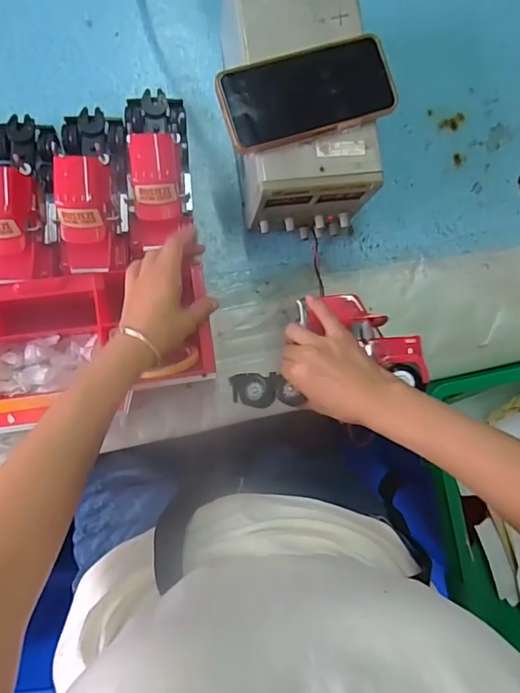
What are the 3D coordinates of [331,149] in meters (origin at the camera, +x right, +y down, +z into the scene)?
(0.070, -0.193, 0.471)

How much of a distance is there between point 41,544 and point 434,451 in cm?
30.8

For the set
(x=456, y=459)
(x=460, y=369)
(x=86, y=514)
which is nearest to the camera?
(x=456, y=459)

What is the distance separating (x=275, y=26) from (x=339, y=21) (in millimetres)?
64

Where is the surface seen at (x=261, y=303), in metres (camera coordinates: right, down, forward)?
(0.002, -0.055, 0.610)

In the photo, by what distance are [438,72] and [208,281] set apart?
1.414 ft

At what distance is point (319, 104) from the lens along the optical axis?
0.453m

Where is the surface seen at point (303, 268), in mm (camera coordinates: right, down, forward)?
(56, -99, 616)

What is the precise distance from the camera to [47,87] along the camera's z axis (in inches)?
23.34

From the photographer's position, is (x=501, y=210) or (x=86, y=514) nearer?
(x=86, y=514)

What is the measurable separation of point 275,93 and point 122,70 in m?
0.261

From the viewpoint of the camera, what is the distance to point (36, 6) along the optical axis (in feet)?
1.934

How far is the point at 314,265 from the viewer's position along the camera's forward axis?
2.028 ft

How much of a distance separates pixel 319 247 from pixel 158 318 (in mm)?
272

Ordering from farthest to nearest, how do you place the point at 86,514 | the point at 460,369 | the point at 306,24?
1. the point at 460,369
2. the point at 86,514
3. the point at 306,24

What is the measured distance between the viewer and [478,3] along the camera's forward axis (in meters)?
0.666

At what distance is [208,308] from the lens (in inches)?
19.20

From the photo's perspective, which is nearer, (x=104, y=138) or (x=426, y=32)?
(x=104, y=138)

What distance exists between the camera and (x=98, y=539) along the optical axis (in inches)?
19.02

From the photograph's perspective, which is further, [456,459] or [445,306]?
[445,306]

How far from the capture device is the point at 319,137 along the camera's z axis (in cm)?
46.8

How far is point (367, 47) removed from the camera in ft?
1.529

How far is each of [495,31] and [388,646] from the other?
2.559 feet
